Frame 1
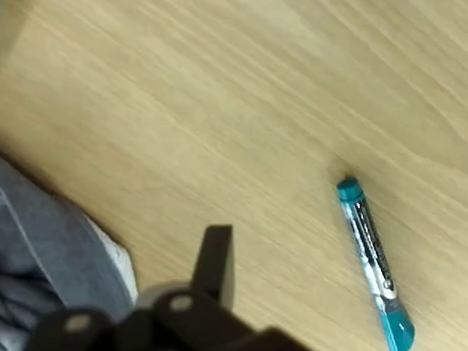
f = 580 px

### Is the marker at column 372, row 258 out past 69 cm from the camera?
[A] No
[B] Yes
A

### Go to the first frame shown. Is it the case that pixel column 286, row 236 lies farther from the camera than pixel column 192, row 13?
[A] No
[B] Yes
B

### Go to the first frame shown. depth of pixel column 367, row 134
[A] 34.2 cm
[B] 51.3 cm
A

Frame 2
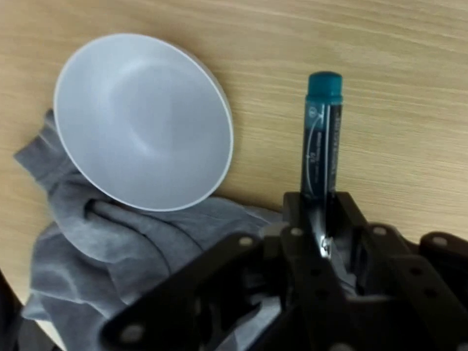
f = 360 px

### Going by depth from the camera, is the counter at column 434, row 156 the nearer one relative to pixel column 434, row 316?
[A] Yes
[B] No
B

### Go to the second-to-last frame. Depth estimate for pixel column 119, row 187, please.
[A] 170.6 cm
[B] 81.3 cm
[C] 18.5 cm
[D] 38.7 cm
D

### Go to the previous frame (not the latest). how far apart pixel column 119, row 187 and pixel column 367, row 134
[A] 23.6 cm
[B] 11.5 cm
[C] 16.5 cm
C

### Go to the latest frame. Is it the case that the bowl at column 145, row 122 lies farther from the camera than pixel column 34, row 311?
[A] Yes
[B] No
B

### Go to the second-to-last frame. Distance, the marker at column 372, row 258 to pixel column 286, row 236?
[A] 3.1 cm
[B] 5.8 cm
B

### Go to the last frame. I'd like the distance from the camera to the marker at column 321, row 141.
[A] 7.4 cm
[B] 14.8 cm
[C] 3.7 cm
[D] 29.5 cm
B

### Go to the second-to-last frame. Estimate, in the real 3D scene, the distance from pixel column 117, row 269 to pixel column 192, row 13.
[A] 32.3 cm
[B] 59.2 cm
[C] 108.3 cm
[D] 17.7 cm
D

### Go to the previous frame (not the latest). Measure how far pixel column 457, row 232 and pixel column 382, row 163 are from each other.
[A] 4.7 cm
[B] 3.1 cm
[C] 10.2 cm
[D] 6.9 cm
D

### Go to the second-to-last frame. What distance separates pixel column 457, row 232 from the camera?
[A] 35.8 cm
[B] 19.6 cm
A

